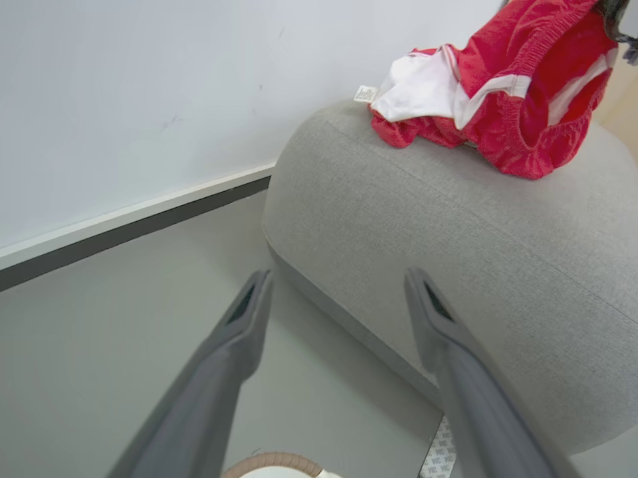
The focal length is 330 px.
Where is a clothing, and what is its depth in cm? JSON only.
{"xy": [504, 93], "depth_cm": 33.1}
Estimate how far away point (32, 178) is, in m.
0.403
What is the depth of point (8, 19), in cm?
29.8
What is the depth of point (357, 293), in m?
0.453
